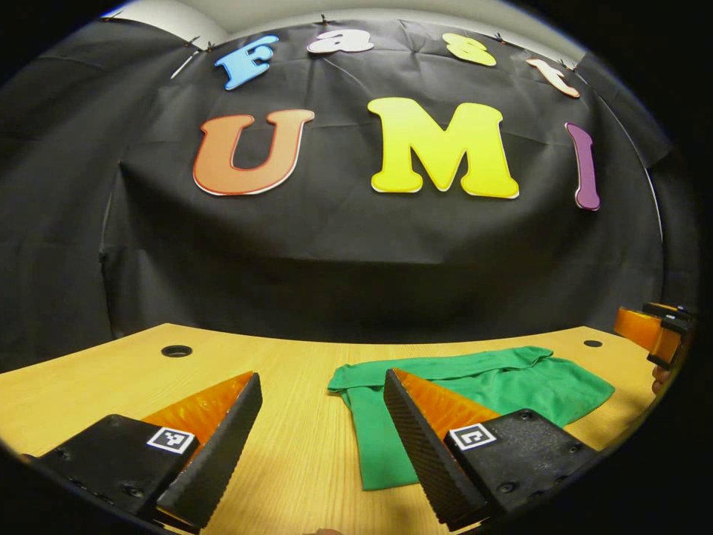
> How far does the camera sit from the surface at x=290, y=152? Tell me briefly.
The distance between the lens and the surface at x=290, y=152 is 469mm.
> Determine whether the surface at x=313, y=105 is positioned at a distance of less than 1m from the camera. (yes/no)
Yes.
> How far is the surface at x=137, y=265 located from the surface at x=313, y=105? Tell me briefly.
Measured point to point, the surface at x=137, y=265 and the surface at x=313, y=105 are 670mm apart.
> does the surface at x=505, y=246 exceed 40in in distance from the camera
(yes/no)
No.
